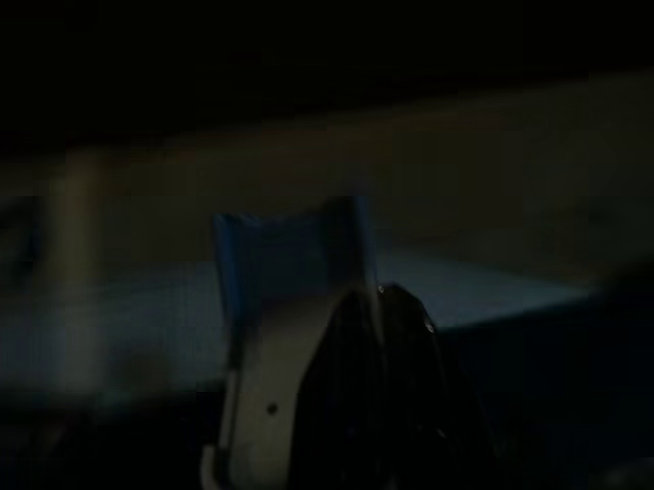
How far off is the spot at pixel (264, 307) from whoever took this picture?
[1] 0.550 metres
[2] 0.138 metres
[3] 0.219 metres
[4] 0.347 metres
[2]
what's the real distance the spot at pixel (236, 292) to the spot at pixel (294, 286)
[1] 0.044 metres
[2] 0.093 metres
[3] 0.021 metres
[3]
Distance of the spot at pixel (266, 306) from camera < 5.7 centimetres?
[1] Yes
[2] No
[2]
